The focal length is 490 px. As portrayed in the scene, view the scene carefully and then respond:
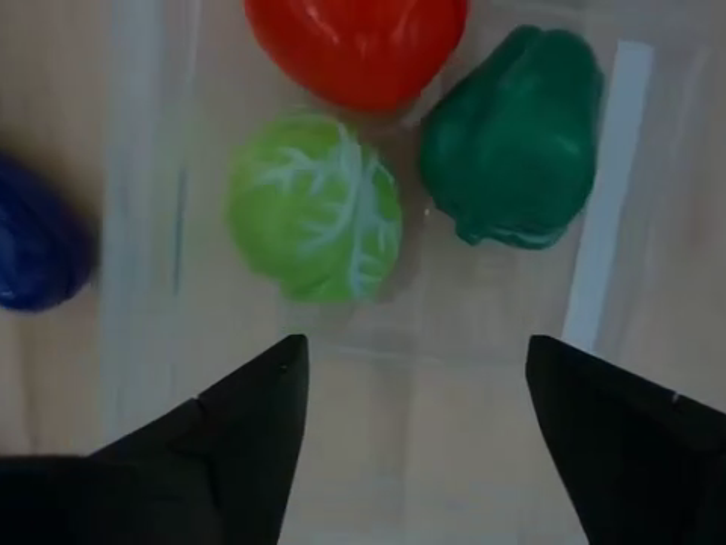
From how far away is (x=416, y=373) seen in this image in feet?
0.559

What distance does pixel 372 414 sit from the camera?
0.173 meters

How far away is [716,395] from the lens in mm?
175

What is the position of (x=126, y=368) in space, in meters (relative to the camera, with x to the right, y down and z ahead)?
(-0.081, 0.033, 0.168)

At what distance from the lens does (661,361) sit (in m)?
0.170

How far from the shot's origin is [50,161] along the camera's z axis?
0.153m

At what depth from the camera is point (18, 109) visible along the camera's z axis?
0.150m

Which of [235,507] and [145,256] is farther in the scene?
[145,256]

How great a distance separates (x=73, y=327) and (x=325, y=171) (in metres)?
0.112

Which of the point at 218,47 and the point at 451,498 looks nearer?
the point at 218,47

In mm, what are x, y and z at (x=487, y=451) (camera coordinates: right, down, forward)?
(46, 66, 177)

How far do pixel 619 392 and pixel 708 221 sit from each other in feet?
0.397

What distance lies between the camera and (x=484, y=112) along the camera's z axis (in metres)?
0.111

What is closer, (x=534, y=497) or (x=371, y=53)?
(x=371, y=53)

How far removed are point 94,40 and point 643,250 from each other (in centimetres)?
18.5

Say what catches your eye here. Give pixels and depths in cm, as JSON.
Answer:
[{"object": "dark green pepper", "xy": [511, 138], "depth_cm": 10.8}, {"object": "light green cabbage", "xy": [315, 208], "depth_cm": 10.9}]

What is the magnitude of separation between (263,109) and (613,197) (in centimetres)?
11.5

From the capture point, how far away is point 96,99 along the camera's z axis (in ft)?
0.492
